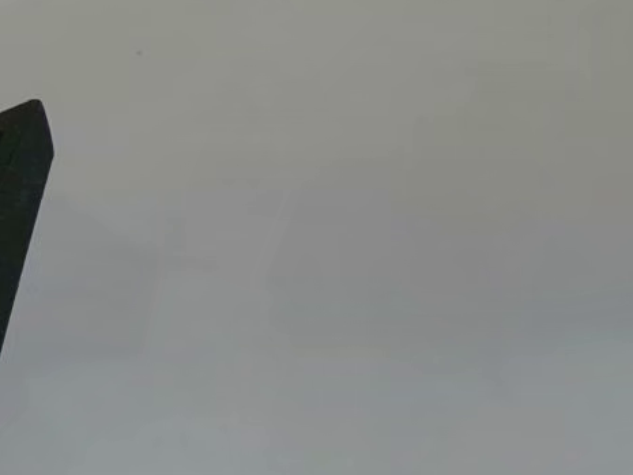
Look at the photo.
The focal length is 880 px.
Q: I'd like to know the distance between the surface at (x=95, y=91) and the surface at (x=159, y=464). Answer in centimeters. Digits only.
A: 23.7
Q: Order the surface at (x=95, y=91) and the surface at (x=159, y=464) by distance to the camera: which is closest?
A: surface at (x=159, y=464)
Q: More than 60 centimeters between the camera and the surface at (x=125, y=340)?
A: no
Q: please estimate depth for the surface at (x=255, y=338)
Answer in centimeters. Digits only.
A: 37.4
Q: is the surface at (x=542, y=398) closer than 45 centimeters to the camera
A: yes
Q: Depth reading at the surface at (x=22, y=57) (centimeters)? Digits only.
A: 51.0
Q: Where along the depth axis is the surface at (x=353, y=25), counting from the camera (centimeters)? Digits only.
A: 54.0
Q: What's the 3D distance the surface at (x=255, y=338) to the surface at (x=353, y=25) (centimeters)? Digits only.
A: 24.5
